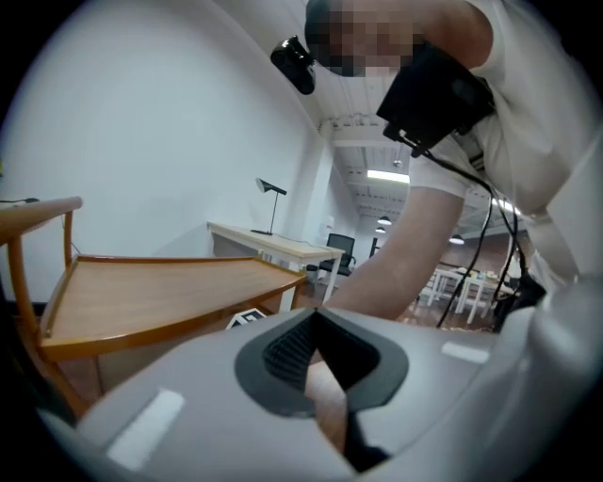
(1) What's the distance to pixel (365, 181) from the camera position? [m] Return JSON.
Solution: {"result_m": 3.38}
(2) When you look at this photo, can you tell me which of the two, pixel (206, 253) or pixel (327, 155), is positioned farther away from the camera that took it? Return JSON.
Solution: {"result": "pixel (327, 155)"}
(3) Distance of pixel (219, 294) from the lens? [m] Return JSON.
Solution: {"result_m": 0.26}
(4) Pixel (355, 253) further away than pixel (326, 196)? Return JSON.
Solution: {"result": true}
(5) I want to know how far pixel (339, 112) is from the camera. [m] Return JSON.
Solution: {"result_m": 1.73}
